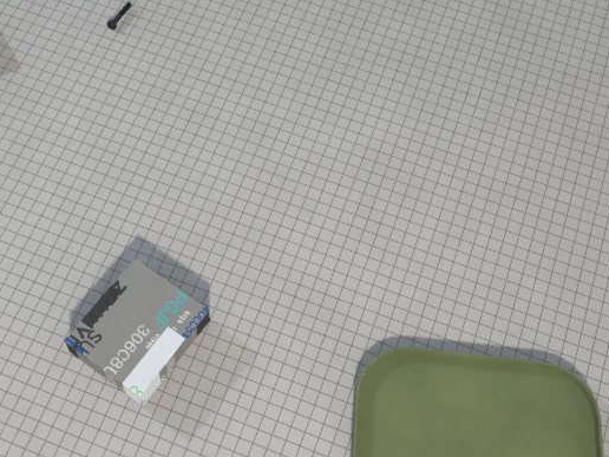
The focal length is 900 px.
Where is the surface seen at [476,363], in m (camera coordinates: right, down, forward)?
(0.134, 0.105, 0.714)

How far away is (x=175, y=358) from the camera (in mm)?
682

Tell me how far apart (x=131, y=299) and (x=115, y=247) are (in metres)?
0.07

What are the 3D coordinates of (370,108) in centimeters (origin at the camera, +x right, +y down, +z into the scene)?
(5.9, -10.9, 81.5)

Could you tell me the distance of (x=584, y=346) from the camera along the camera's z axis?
2.398 ft

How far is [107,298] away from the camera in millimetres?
684

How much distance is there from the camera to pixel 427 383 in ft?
2.31

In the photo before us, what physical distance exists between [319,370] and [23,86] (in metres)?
0.37

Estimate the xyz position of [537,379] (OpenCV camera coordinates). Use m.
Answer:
(0.180, 0.117, 0.712)

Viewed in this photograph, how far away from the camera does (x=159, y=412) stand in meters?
0.68

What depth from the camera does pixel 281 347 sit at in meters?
0.71

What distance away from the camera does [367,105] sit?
0.82m

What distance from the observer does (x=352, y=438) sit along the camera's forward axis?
0.68 meters

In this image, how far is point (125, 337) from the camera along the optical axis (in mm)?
672
